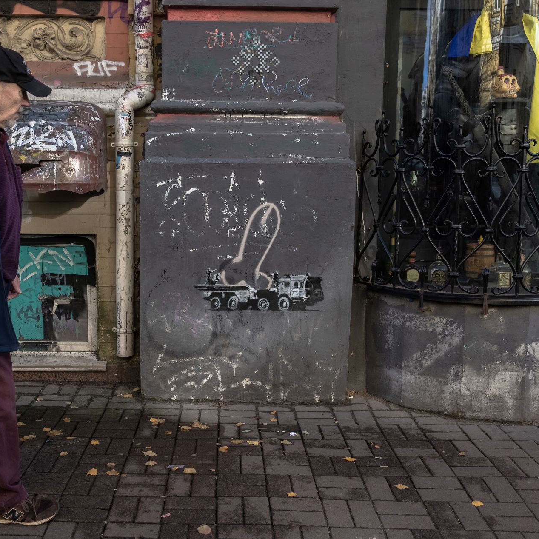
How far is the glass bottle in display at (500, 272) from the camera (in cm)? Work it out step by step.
Endpoints: (501, 258), (501, 290)
Physical size ≈ 22.4 cm
Apparent size = 290 - 258 = 32 px
Focal length ≈ 690 px
Depth = focal length × physical size / apparent size = 690 × 22.4 / 32 = 483.0 cm
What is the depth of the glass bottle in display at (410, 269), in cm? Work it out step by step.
Endpoints: (412, 251), (412, 283)
Physical size ≈ 23.3 cm
Apparent size = 283 - 251 = 32 px
Depth = focal length × physical size / apparent size = 690 × 23.3 / 32 = 502.4 cm
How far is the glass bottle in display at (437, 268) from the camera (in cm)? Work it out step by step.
Endpoints: (438, 254), (436, 286)
Physical size ≈ 22.3 cm
Apparent size = √((438 - 436)² + (286 - 254)²) = 32 px
Depth = focal length × physical size / apparent size = 690 × 22.3 / 32 = 480.8 cm
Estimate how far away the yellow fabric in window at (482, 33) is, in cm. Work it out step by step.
Endpoints: (485, 5), (488, 52)
Physical size ≈ 34.2 cm
Apparent size = √((488 - 485)² + (52 - 5)²) = 47 px
Depth = focal length × physical size / apparent size = 690 × 34.2 / 47 = 502.1 cm
